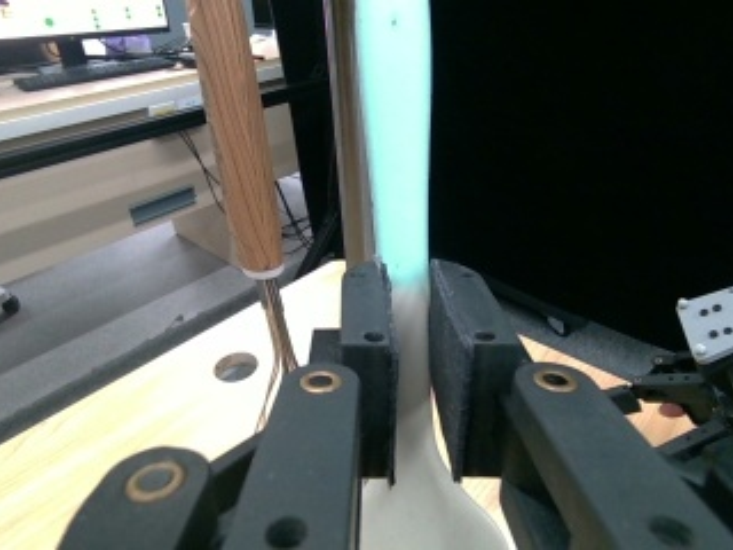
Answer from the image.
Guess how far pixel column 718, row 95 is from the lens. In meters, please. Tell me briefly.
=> From where the picture was taken, pixel column 718, row 95 is about 0.932 m away.
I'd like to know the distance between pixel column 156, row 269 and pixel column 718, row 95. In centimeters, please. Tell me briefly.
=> The Euclidean distance from pixel column 156, row 269 to pixel column 718, row 95 measures 178.0 cm.
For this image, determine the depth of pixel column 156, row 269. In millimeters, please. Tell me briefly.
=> The camera is separated from pixel column 156, row 269 by 1898 mm.
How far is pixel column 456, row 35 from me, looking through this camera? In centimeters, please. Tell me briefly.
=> The z-distance from the camera to pixel column 456, row 35 is 122.2 cm.
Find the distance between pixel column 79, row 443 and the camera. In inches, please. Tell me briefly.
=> Seen from the camera, pixel column 79, row 443 lies at a depth of 18.6 in.
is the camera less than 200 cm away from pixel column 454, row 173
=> yes
